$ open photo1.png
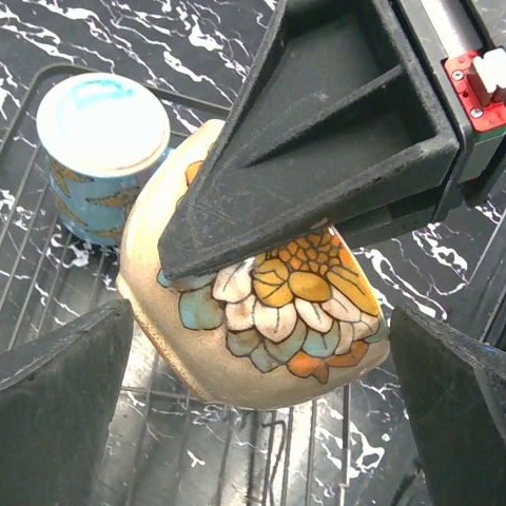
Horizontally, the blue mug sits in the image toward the left.
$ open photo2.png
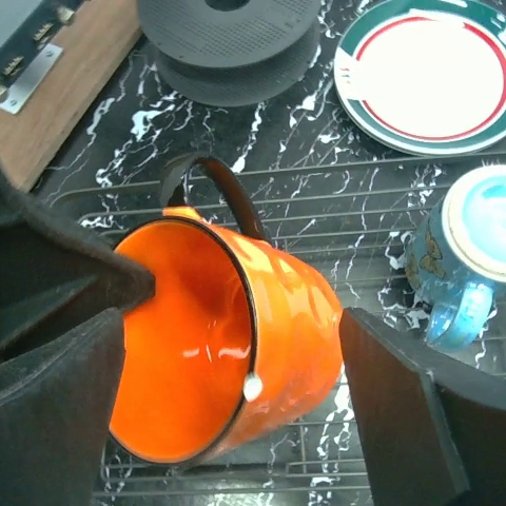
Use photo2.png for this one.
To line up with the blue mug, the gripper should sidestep right.
